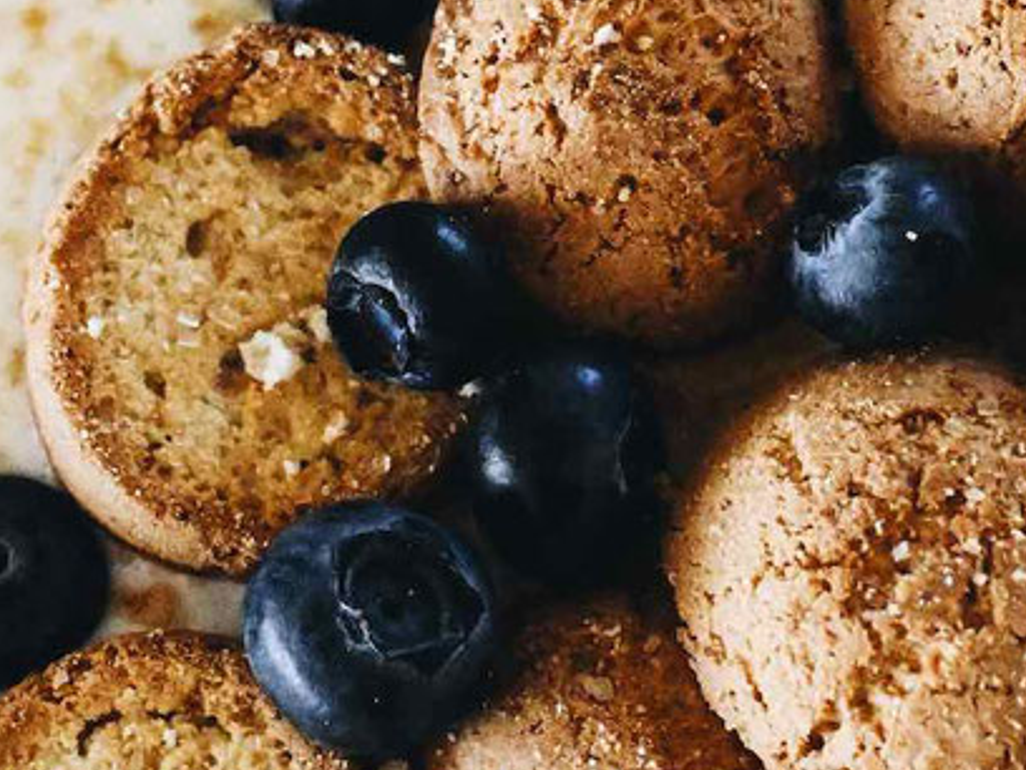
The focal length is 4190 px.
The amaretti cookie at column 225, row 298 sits 0.236 metres from the camera.
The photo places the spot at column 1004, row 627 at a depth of 0.216 metres.
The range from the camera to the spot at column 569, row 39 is 0.223 metres.
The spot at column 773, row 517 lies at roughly 0.221 metres from the camera.
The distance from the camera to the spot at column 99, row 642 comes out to 0.239 metres.
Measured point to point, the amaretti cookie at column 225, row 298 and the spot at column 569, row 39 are 0.027 metres apart.
